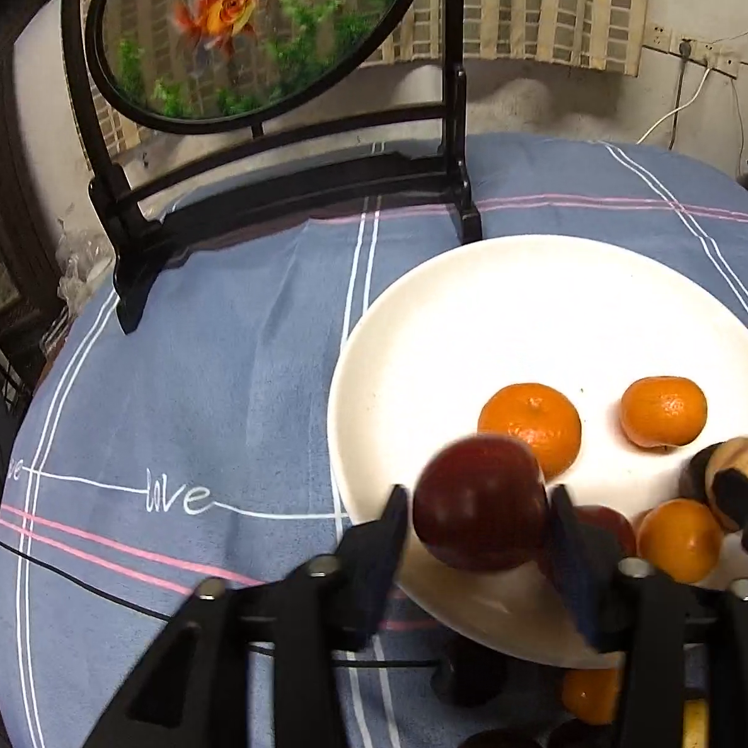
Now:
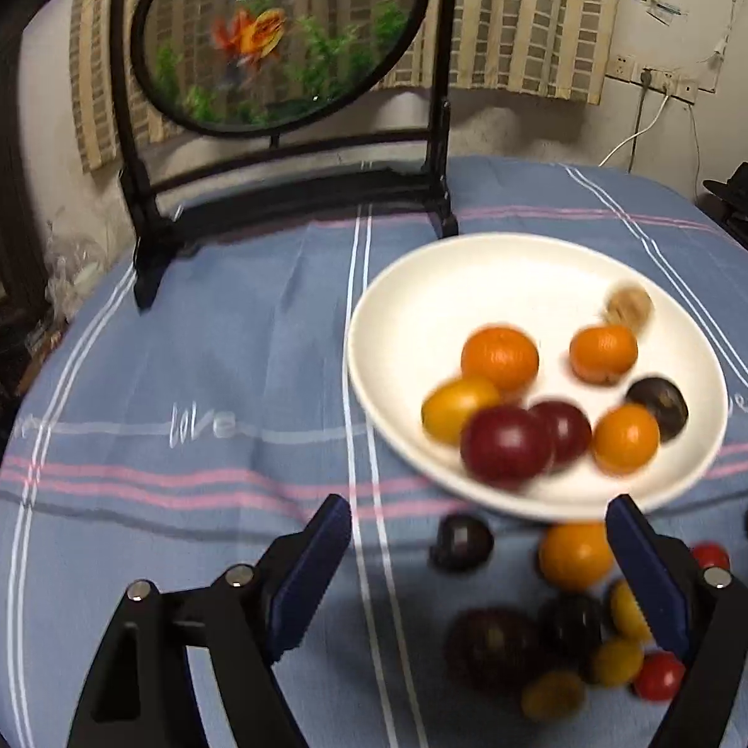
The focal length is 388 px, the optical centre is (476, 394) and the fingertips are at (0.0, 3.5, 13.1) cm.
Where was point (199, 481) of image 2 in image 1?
[173, 562]
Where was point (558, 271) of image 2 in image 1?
[605, 284]
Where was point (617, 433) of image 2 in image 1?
[673, 539]
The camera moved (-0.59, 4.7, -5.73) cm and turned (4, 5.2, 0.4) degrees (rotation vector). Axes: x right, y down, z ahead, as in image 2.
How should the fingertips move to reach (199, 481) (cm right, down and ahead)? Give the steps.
In image 1: (173, 562)
Lens distortion: too large to triangulate
Estimated depth ≈ 17.8 cm
Right of the camera ≈ -16.0 cm
Down from the camera ≈ 5.0 cm
Offset = (right, down, depth) - fingertips = (-16.0, 5.0, 17.8) - (0.0, 3.5, 13.1) = (-16.0, 1.5, 4.7) cm
Between the fingers? no
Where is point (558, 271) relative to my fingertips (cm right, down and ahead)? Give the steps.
In image 1: (605, 284)
Lens distortion: small
Without the rotation = (605, 284) rotated by (-4, -5.2, -0.4) degrees = (564, 314)
Parallax in y = 314 - 271 = 43 px
Pixels from centre = 314 - 394 = -80 px
Depth = (focal length · move down - pixels from centre · move ahead) / parallax = (388 · 4.7 - (-80) · (-5.73)) / 43 = (1823.6 - 458.4) / 43 = 1365.2 / 43 = 31.7 cm
Right of the camera ≈ 7.0 cm
Down from the camera ≈ -10.5 cm
Offset = (right, down, depth) - fingertips = (7.0, -10.5, 31.7) - (0.0, 3.5, 13.1) = (7.0, -14.0, 18.6) cm
Between the fingers? no
